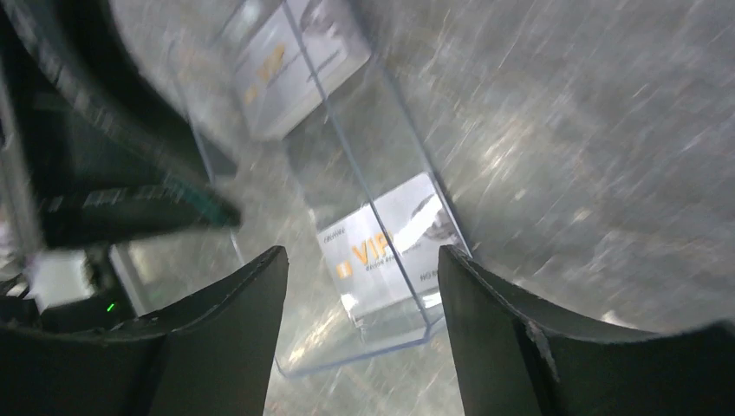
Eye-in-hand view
How far apart sideways are the gripper tips and the VIP credit card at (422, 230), and in what direction?
Options: 3 centimetres to the right | 3 centimetres to the left
Answer: 3 centimetres to the right
From this vantage point, how far off is the VIP credit card?
Options: 42 centimetres | 20 centimetres | 4 centimetres | 9 centimetres
Answer: 20 centimetres
